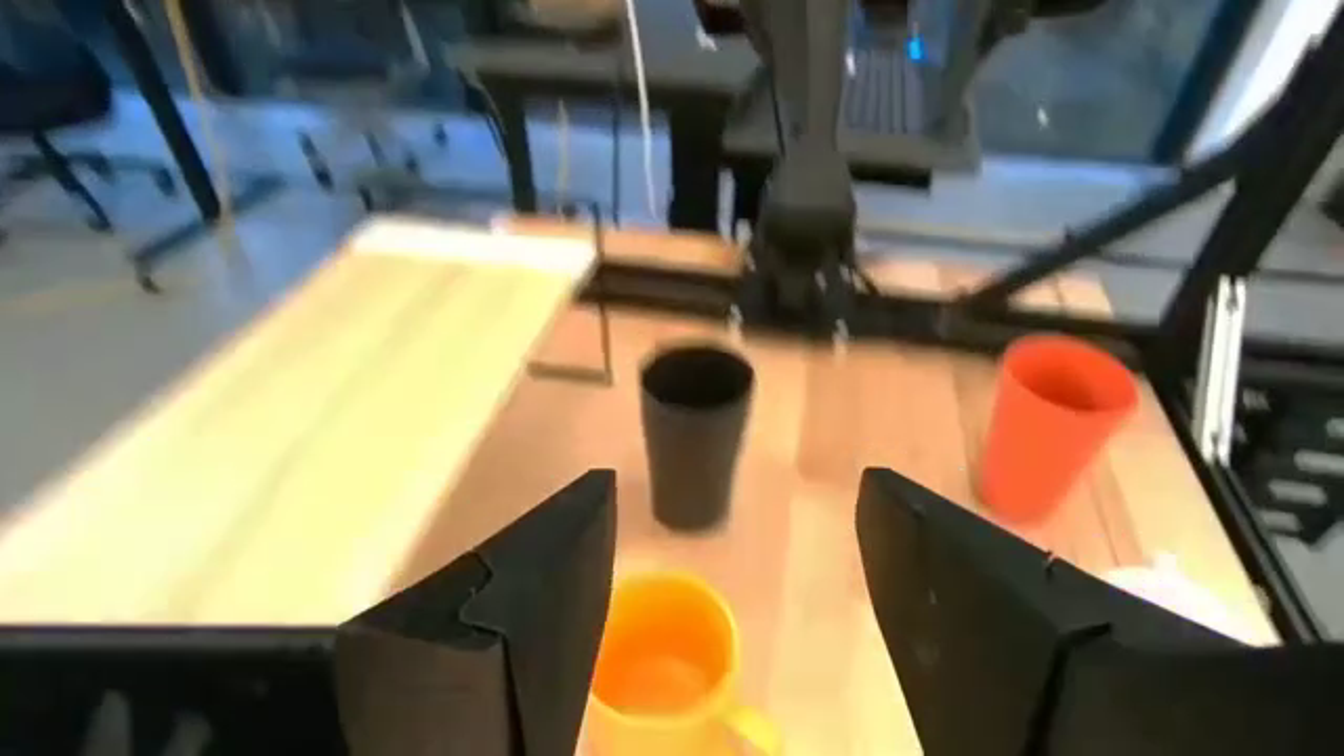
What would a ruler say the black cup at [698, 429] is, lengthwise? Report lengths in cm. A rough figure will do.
about 14cm
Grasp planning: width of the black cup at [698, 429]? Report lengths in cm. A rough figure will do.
about 6cm
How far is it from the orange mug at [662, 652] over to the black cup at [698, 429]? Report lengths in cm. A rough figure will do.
about 14cm
